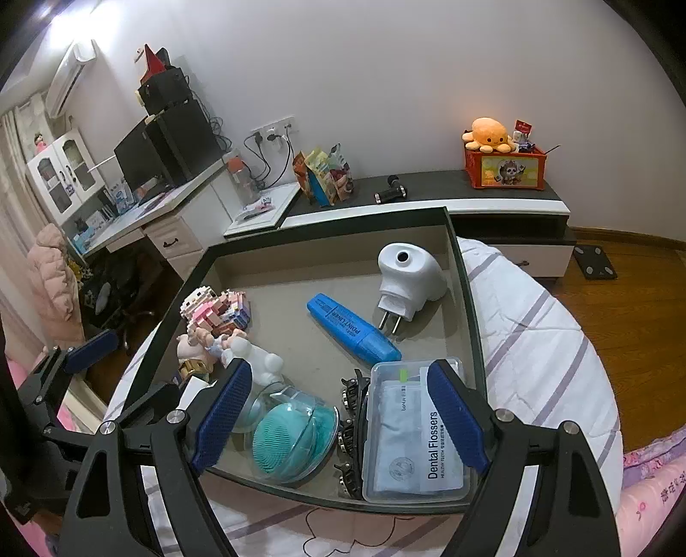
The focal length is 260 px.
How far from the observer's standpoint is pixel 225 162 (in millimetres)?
1116

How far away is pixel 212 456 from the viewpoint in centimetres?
6.7

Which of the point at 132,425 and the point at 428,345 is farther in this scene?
the point at 428,345

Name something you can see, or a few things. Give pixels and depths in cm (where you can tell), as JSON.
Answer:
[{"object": "black hair clip", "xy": [350, 428], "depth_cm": 15.7}, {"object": "orange box", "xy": [506, 167], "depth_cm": 77.4}, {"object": "dark-rimmed tray", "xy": [460, 274], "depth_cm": 17.7}, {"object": "floss box", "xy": [413, 433], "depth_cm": 12.7}, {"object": "clear dome", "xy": [291, 436]}, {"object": "blue marker", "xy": [352, 327], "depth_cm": 20.9}]

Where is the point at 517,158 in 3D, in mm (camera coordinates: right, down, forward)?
(679, -511, 730)

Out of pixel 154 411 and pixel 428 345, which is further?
pixel 428 345

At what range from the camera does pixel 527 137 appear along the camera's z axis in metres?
0.765

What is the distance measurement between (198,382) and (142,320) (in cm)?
209.8

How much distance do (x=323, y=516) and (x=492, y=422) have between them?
137mm

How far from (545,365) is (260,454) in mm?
211

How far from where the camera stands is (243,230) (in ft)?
3.588

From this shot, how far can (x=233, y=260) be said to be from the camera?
0.311m

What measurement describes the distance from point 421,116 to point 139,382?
1.230 metres

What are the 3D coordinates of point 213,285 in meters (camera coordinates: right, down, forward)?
(-0.157, -0.011, 0.307)

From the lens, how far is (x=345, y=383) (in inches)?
7.15

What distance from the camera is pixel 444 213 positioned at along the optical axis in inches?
8.73

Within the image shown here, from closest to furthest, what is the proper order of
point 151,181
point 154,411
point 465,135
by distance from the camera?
point 154,411
point 465,135
point 151,181

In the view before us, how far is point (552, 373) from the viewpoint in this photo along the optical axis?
142mm
